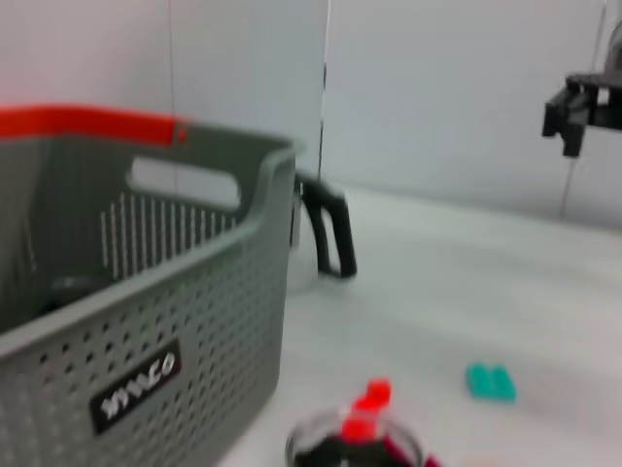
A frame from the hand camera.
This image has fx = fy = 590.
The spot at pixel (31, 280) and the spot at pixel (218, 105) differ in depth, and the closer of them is the spot at pixel (31, 280).
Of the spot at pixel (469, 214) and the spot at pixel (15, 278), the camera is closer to the spot at pixel (15, 278).
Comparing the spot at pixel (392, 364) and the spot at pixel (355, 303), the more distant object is the spot at pixel (355, 303).
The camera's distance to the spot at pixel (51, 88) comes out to 508 mm.
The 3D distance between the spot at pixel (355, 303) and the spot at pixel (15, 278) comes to 311 mm.
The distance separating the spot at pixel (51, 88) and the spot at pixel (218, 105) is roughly 250 mm.
